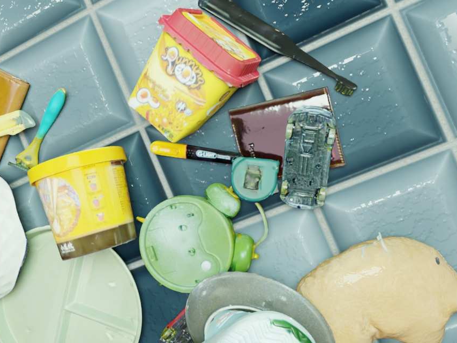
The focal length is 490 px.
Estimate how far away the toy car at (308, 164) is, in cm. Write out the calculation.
Edge pixels: (313, 106), (302, 208)
Real span across the line of sight ~ 11.7 cm
Span in pixels = sqrt((313 - 302)**2 + (208 - 106)**2) = 103 px
Depth = focal length * real span / span in pixels = 490 * 11.7 / 103 = 55.7 cm
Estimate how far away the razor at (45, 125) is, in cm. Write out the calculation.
Edge pixels: (66, 90), (15, 167)
Real span across the line of sight ~ 12.4 cm
Span in pixels = sqrt((66 - 15)**2 + (167 - 90)**2) = 92 px
Depth = focal length * real span / span in pixels = 490 * 12.4 / 92 = 66.0 cm
